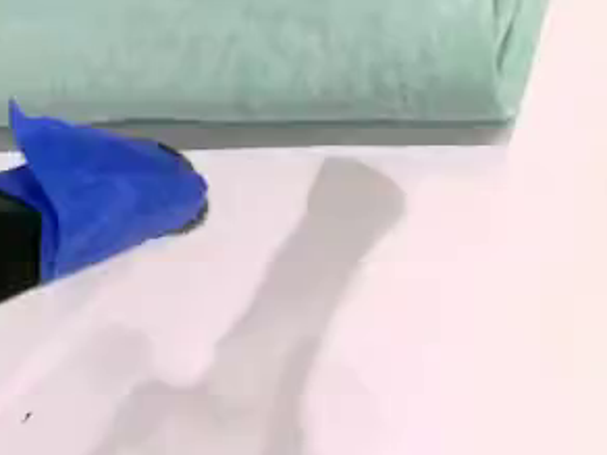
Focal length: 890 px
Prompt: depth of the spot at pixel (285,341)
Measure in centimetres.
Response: 16.1 cm

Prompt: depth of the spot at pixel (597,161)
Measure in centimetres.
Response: 13.9 cm

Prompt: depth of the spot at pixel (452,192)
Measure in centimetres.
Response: 14.8 cm

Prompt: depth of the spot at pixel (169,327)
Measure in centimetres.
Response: 17.0 cm

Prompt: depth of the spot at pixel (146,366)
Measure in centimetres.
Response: 16.7 cm

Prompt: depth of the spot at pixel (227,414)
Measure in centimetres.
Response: 15.8 cm

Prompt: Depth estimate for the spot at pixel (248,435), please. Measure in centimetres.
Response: 15.5 cm

